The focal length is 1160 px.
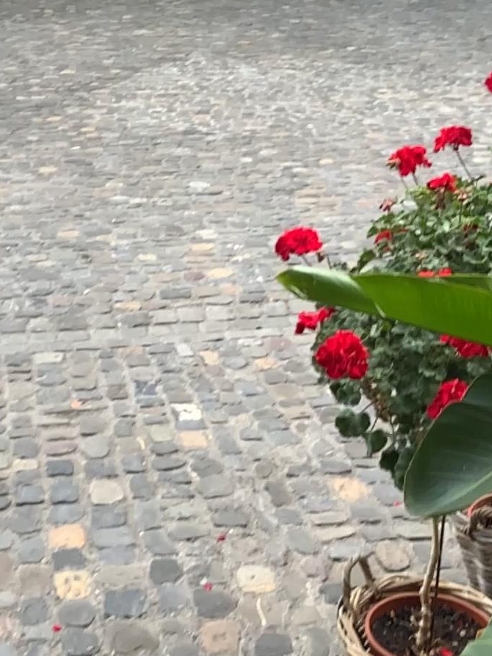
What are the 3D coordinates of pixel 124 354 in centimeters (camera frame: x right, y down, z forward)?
(-41, 9, 393)

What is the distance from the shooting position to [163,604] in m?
2.59

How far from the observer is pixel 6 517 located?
9.63ft

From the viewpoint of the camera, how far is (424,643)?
2133 mm

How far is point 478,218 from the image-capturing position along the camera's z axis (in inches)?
81.3

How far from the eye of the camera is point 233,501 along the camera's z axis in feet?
9.96

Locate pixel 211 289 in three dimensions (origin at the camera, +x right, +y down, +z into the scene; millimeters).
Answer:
(-131, -149, 4478)

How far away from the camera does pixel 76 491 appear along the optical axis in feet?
10.1

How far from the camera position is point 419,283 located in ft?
4.37

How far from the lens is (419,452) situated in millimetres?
1430

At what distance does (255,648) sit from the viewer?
8.03 feet
